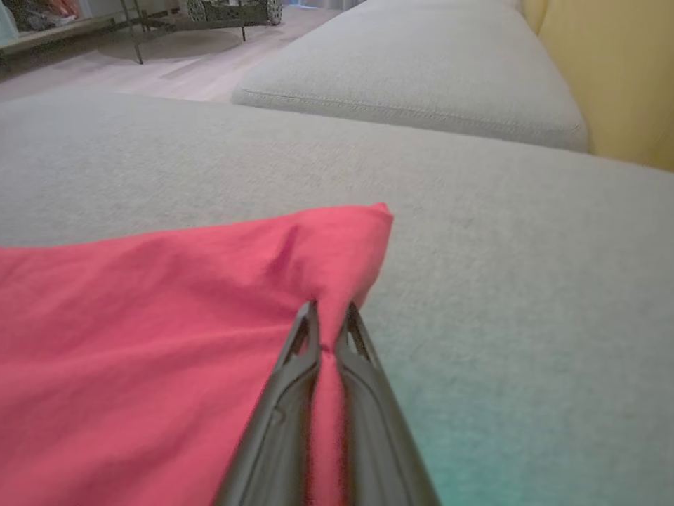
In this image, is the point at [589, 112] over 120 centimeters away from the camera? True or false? false
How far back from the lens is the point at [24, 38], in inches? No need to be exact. 68 inches
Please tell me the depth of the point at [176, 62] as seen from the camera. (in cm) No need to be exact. 192 centimeters
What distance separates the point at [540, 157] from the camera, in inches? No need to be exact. 12 inches
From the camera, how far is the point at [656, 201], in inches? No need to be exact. 10 inches
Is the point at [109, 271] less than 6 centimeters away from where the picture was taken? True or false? false
